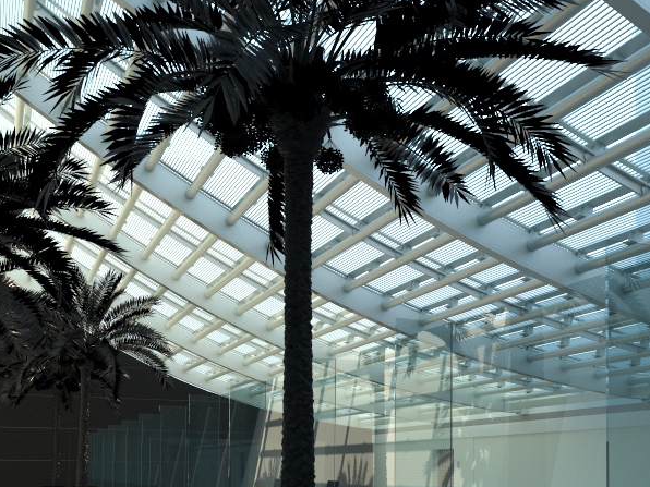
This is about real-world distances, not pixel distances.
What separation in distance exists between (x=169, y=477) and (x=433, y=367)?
449 inches

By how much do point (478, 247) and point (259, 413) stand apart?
15.4 ft

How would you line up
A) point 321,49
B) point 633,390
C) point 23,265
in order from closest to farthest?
point 633,390 < point 321,49 < point 23,265

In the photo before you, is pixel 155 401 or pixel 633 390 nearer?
pixel 633 390

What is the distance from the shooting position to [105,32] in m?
8.05

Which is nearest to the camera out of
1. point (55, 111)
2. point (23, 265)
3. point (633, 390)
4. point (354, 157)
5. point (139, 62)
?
point (633, 390)

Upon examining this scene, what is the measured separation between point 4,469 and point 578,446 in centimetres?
3289

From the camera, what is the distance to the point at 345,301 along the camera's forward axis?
20.8 metres

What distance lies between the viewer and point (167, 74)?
7.70 metres

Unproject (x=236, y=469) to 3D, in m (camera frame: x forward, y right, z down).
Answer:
(12.71, -1.22, 3.05)

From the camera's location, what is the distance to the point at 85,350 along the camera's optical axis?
25.7m

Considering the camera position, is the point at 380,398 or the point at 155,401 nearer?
the point at 380,398

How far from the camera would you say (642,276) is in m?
5.18

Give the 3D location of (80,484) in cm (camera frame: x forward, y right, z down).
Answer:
(2500, -658, 639)

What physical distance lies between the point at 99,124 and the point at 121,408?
19503mm

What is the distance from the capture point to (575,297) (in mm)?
6250

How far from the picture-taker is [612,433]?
4.91 meters

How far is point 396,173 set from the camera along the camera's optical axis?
10.3 m

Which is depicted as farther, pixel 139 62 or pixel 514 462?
pixel 139 62

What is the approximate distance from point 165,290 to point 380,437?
62.2 ft

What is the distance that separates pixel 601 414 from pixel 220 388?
1299 inches

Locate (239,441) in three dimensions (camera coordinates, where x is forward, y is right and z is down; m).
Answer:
(12.81, -1.18, 2.69)

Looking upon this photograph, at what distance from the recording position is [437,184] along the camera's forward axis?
1036 cm
